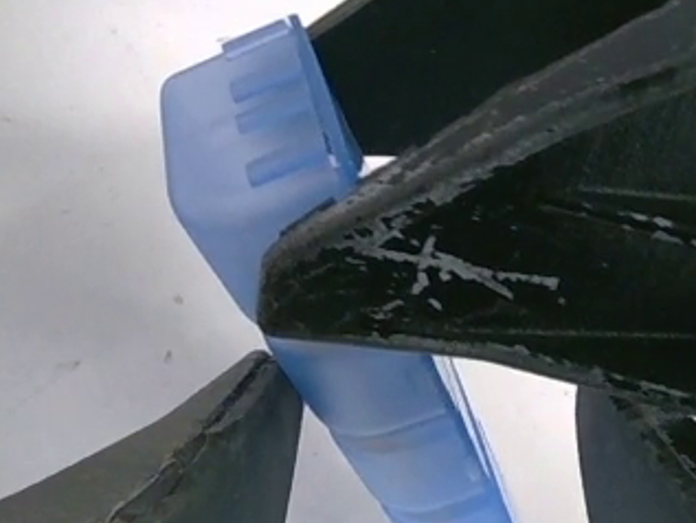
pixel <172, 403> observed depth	20.5 centimeters
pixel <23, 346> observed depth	18.3 centimeters
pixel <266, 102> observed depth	11.2 centimeters
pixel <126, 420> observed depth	19.4 centimeters
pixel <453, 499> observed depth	15.1 centimeters
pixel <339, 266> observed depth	9.8 centimeters
